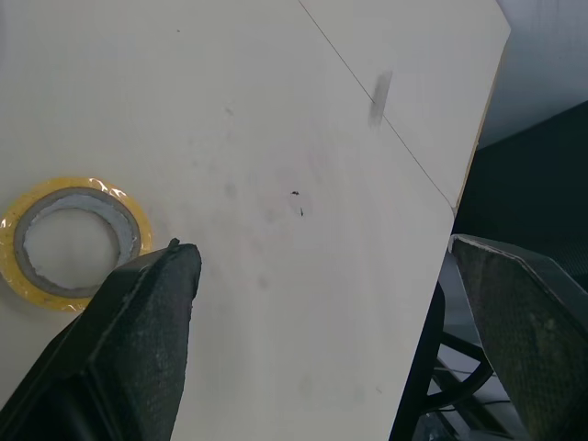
Question: Estimate the distance that separates point column 326, row 246 and point column 334, row 187. [centimeters]
Answer: roughly 4 centimetres

Question: Estimate the distance that separates point column 51, row 267 and point column 118, row 310. [centimeters]
Answer: roughly 8 centimetres

Question: Estimate the distance that separates point column 131, row 216 and point column 503, row 353. [centimeters]
Answer: roughly 13 centimetres

